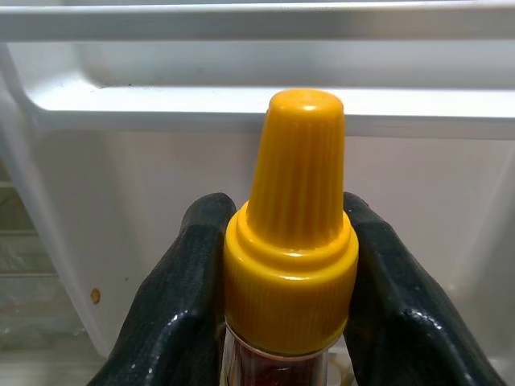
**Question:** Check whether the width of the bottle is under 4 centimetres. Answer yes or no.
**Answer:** yes

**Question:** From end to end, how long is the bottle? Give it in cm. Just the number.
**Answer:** 5

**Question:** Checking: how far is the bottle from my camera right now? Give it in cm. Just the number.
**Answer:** 6

